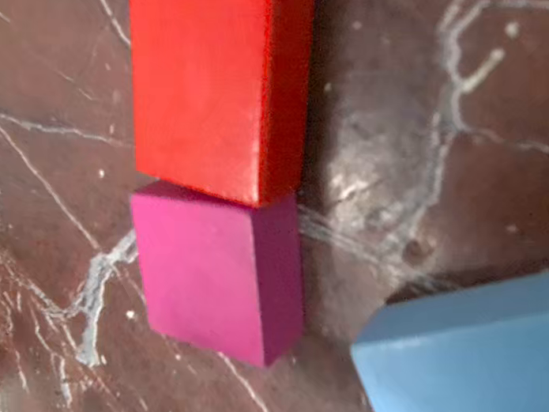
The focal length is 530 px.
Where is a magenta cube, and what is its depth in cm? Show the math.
Position in the image: (215, 276)
Edges: (141, 274), (302, 274)
Size in pixels = 302 - 141 = 161 px
True size ≈ 3.3 cm
Distance from the camera = focal length × true size / size in pixels = 530 × 3.3 / 161 = 10.9 cm
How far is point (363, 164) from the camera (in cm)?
9.2
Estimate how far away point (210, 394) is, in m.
0.13
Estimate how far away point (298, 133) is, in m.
0.09
